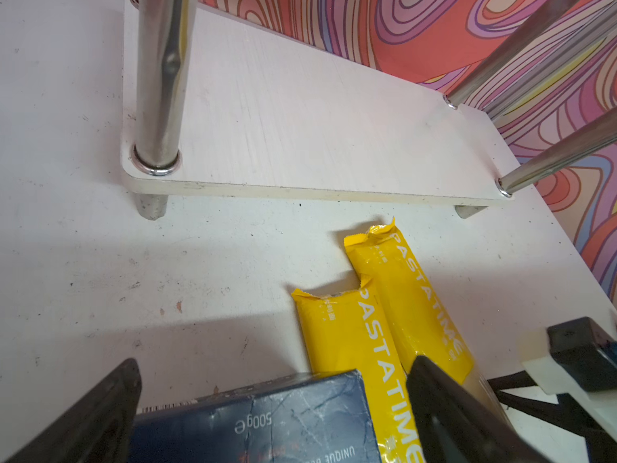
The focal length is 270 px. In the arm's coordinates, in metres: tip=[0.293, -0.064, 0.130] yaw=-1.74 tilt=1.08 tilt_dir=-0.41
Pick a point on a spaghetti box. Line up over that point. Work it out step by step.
Spaghetti box: at (292, 421)
Going straight down, the gripper lands at: (199, 391)
Offset right in the image ≈ 0.034 m
Offset up in the image ≈ -0.014 m
Image right, in the arm's axes = (cos(yaw), sin(yaw)) = (cos(-1.74), sin(-1.74)) = (-0.168, -0.986)
Image up, in the arm's axes = (-sin(yaw), cos(yaw)) = (0.986, -0.168)
Move = offset right × image right + offset up × image up = 0.034 × (-0.168, -0.986) + (-0.014) × (0.986, -0.168) = (-0.020, -0.031) m
Target = tip + move = (0.293, -0.064) + (-0.020, -0.031) = (0.273, -0.095) m
Length of the move = √((-0.020)² + (-0.031)²) = 0.037 m
Already lined up (within 0.02 m)? 0.037 ≥ 0.02, so no
